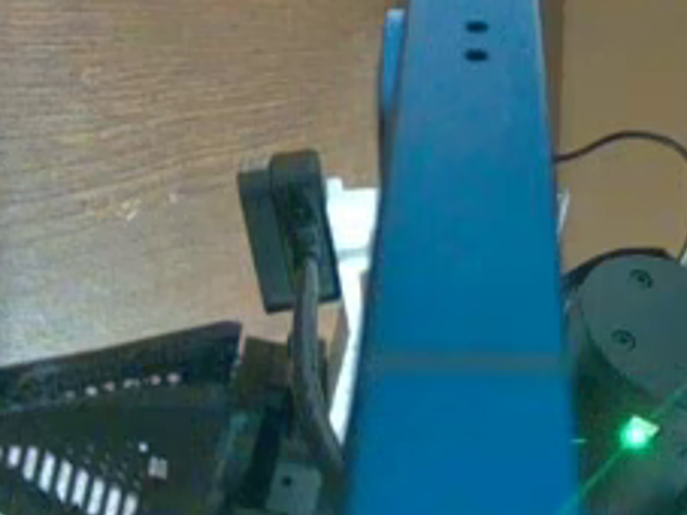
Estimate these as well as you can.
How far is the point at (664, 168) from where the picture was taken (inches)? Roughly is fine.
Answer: Approximately 37 inches.
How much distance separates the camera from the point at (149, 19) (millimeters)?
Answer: Approximately 397 millimeters.
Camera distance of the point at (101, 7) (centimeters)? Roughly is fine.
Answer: Approximately 37 centimeters.
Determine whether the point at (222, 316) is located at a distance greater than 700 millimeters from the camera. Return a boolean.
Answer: False
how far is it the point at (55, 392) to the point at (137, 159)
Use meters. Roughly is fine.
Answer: Approximately 0.12 meters.
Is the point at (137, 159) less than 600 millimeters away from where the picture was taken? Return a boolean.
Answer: True
